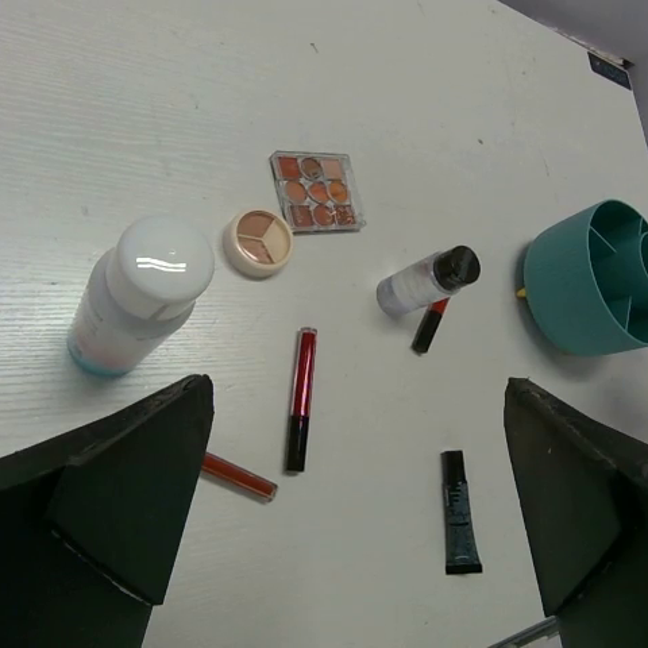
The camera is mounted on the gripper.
**If the gripper's lateral error is its position minus the red-and-black tube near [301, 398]'s, with rightward positive in the camera view, is that error positive or negative?**
positive

**In a horizontally flipped copy of this photo, which side of the red-and-black tube would the black cap near [455, 266] be on: left or right?**
left

**If the camera turned toward the teal round divided tub near [598, 273] and badly overshot, from which edge of the view would the teal round divided tub near [598, 273] leave, right or left?**
left

**With y measured upward from the image's bottom edge, is the y of the black cap near [455, 266] greater than the y of the red-and-black tube?**
yes

